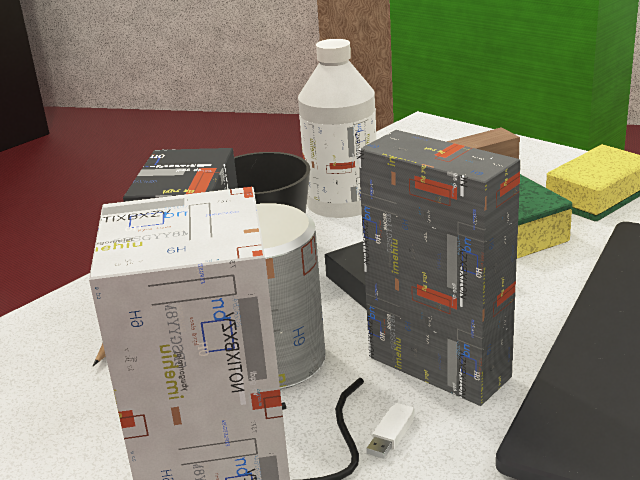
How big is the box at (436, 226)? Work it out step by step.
Real span ≈ 16.5 cm
Edge pixels: (430, 383), (440, 140)
Span in pixels = √((440 - 430)² + (383 - 140)²) = 243 px
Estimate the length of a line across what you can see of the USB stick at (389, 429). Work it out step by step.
Real span ≈ 1.7 cm
Edge pixels: (379, 423), (401, 438)
Span in pixels = √((401 - 379)² + (438 - 423)²) = 27 px
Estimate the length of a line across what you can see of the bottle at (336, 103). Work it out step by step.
Real span ≈ 16.1 cm
Edge pixels: (333, 39), (342, 217)
Span in pixels = √((342 - 333)² + (217 - 39)²) = 178 px
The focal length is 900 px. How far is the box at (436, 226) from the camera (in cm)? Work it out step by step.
Depth = focal length · real span / span in pixels = 900 · 16.5 / 243 = 61.1 cm
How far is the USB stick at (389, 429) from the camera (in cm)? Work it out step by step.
Depth = focal length · real span / span in pixels = 900 · 1.7 / 27 = 56.7 cm
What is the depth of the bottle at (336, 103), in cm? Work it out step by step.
Depth = focal length · real span / span in pixels = 900 · 16.1 / 178 = 81.4 cm
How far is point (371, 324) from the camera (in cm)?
62.5
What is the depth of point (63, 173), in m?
3.41
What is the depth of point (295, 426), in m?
0.58
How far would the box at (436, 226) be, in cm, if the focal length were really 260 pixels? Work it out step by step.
Depth = focal length · real span / span in pixels = 260 · 16.5 / 243 = 17.7 cm
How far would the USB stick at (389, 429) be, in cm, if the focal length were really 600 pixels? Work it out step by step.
Depth = focal length · real span / span in pixels = 600 · 1.7 / 27 = 37.8 cm
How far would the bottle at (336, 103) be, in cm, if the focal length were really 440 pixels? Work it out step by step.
Depth = focal length · real span / span in pixels = 440 · 16.1 / 178 = 39.8 cm
